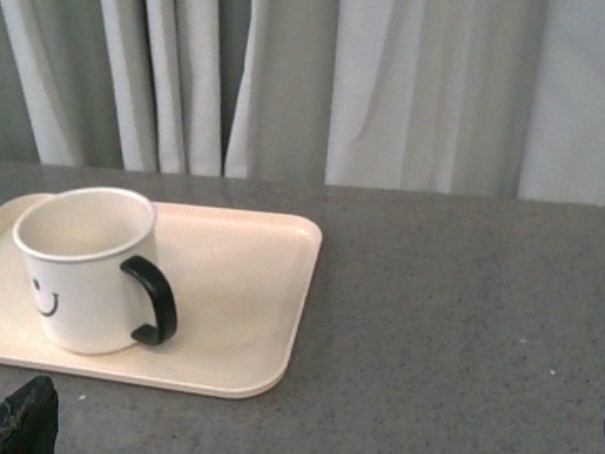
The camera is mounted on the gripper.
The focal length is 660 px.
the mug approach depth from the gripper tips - 11.2 inches
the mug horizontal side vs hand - left
